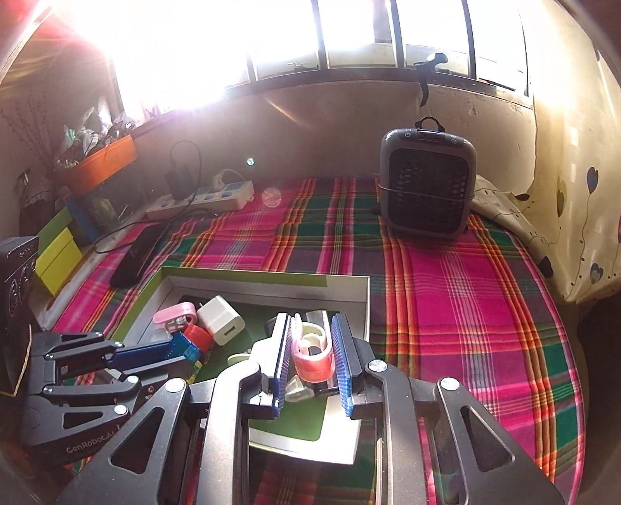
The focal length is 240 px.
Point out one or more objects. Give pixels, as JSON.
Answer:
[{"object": "orange bin", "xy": [102, 165]}]

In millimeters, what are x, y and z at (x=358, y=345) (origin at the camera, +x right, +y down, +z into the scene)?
(20, 35, 93)

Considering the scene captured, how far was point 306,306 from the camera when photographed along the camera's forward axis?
22.3cm

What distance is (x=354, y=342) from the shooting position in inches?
3.73

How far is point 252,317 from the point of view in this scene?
222 mm

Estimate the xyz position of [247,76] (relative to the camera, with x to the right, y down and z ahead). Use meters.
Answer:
(-0.120, -0.360, 0.354)

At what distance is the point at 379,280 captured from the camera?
240 millimetres

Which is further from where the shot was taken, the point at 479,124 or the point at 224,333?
the point at 479,124

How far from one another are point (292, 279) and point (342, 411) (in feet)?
0.395

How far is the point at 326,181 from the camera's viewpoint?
0.440 m

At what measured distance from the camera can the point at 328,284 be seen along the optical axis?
209mm

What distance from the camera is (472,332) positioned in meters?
0.174

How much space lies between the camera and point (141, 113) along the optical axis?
1.441ft

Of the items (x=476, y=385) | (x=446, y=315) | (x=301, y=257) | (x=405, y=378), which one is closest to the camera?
(x=405, y=378)

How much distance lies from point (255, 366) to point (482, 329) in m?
0.206

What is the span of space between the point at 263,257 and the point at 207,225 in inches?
5.87

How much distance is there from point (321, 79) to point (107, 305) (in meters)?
0.511

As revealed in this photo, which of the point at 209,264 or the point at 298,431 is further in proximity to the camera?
the point at 209,264
